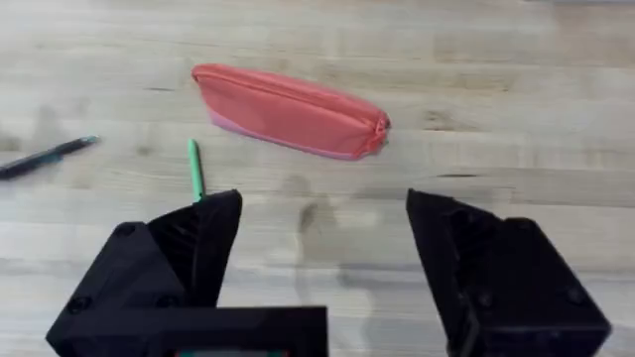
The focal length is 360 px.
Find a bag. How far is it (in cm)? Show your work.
Location: (288, 109)
Edge pixels: (200, 87), (385, 137)
Span in pixels = √((385 − 200)² + (137 − 87)²) = 192 px
Real span ≈ 21.6 cm
Depth = focal length × real span ÷ span in pixels = 360 × 21.6 ÷ 192 = 40.5 cm
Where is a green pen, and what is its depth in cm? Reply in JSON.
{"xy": [194, 170], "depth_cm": 46.2}
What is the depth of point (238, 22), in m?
0.491
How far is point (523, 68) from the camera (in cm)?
47.8
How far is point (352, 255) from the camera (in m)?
0.455
